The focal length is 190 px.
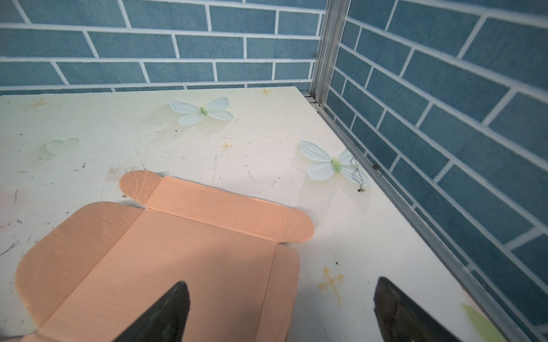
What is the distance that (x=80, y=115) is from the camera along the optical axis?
0.300 meters

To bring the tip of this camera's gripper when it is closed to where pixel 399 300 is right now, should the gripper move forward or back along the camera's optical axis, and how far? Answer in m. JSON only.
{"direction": "back", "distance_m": 0.017}

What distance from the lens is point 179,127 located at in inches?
11.94

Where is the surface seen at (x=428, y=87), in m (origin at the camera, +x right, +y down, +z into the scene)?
(0.196, -0.112, 0.253)

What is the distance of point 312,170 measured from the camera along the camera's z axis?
269mm

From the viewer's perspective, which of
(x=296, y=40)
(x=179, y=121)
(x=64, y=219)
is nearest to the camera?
(x=64, y=219)

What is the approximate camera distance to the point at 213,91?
39.9 centimetres

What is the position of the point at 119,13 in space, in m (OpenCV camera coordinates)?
(-0.248, -0.242, 0.302)

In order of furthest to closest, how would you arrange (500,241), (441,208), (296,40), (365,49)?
(296,40) > (365,49) > (441,208) > (500,241)

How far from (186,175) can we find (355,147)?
1.024ft

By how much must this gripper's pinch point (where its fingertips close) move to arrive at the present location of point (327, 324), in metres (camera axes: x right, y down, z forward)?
(0.038, 0.055, 0.056)

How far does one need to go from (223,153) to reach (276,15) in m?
0.285

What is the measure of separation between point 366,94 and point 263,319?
368mm

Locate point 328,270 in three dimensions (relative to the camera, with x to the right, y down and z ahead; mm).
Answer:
(46, 79, 178)

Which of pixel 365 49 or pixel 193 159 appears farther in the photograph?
pixel 365 49

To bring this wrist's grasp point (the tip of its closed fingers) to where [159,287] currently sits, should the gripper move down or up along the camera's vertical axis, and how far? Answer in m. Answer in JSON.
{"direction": "down", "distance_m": 0.031}

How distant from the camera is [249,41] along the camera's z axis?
381mm

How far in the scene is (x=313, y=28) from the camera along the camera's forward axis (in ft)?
1.320

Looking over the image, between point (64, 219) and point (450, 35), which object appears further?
point (450, 35)

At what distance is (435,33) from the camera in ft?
0.776

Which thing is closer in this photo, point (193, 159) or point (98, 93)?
point (193, 159)

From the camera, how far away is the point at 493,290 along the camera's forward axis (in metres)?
0.219

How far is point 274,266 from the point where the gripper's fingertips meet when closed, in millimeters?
83

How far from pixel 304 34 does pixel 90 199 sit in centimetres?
44.3

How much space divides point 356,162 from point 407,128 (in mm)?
90

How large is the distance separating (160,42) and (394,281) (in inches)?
18.59

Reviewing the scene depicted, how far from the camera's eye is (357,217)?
222 mm
